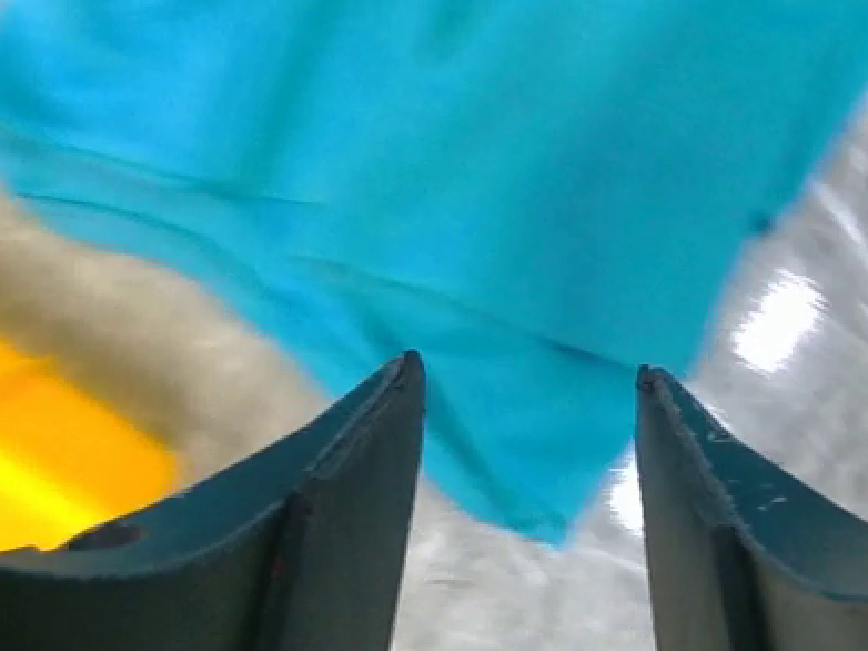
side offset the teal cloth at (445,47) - left 1.1 in
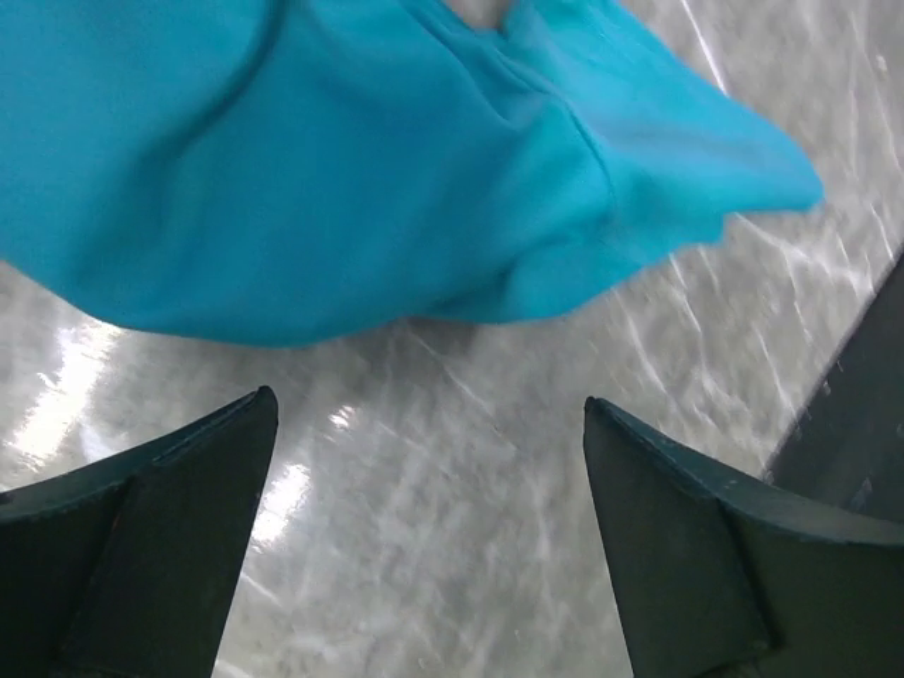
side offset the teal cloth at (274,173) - left 1.5 in
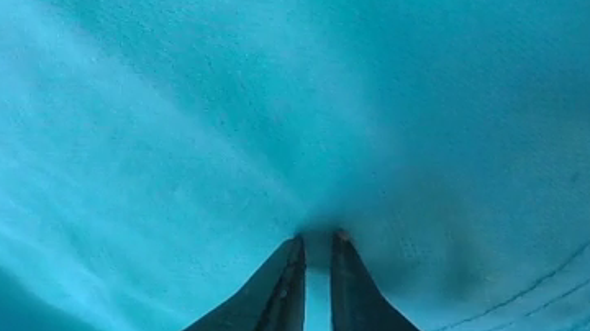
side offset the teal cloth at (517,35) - right 1.3 in
